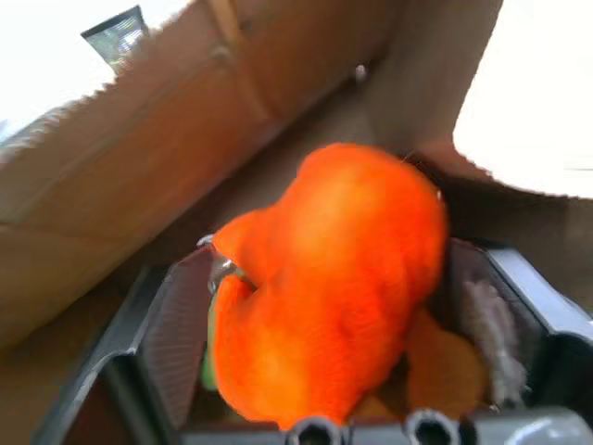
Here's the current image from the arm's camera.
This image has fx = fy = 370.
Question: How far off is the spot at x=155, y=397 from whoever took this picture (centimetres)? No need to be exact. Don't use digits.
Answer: six centimetres

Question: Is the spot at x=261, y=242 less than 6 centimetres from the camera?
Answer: no

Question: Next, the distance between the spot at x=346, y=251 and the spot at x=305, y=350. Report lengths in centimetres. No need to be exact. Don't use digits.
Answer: two centimetres

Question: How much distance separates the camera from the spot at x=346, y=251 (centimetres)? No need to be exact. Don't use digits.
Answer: eight centimetres

